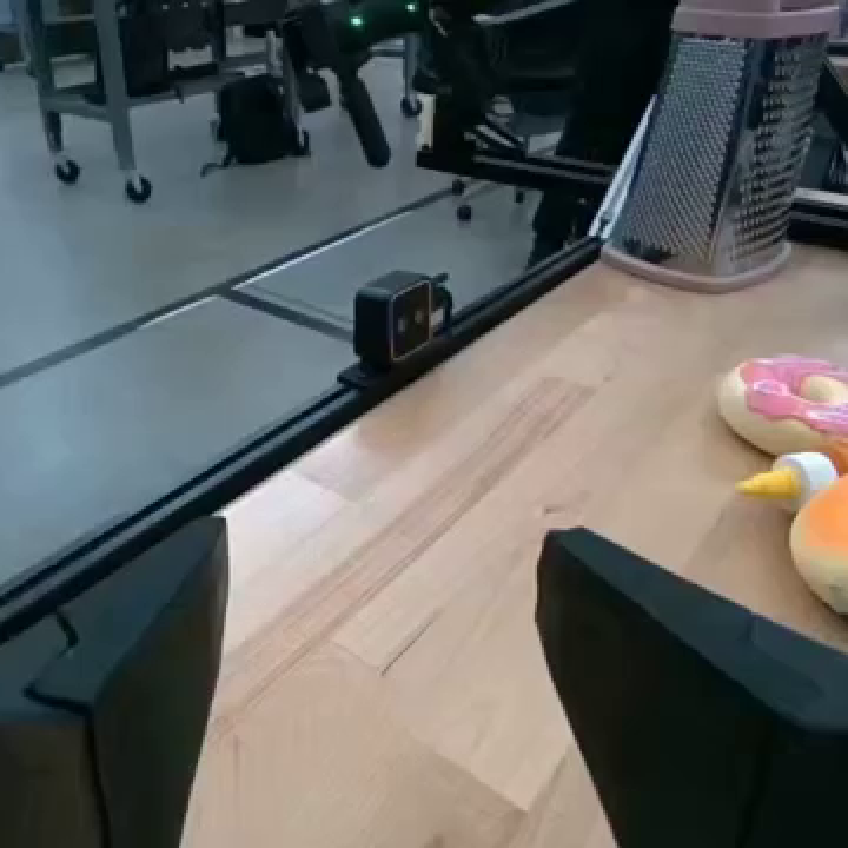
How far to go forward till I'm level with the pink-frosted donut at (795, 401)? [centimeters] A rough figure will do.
28 cm
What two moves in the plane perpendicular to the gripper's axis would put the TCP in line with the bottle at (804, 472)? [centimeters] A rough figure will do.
21 cm to the right, then 9 cm down
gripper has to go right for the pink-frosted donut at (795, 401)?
yes
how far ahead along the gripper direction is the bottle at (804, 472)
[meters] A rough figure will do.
0.22 m
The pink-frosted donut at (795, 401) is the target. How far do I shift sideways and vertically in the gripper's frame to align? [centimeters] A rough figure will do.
24 cm to the right, then 7 cm down
